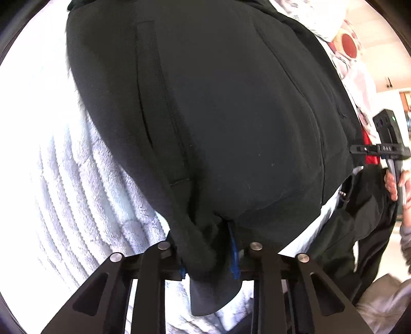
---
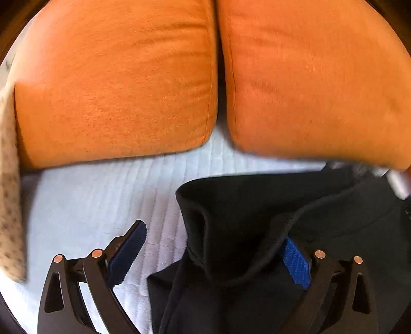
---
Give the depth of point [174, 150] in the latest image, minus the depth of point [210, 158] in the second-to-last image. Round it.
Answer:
5 in
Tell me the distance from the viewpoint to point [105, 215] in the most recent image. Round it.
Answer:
about 7 in
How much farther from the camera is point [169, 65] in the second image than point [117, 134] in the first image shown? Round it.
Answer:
3 in
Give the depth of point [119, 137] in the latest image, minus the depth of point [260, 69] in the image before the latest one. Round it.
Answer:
4 in
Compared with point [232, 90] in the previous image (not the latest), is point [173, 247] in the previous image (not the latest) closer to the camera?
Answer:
yes
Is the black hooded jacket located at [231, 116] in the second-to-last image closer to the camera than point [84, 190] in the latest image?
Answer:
yes
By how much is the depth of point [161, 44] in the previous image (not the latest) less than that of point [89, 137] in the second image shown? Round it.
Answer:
4 in
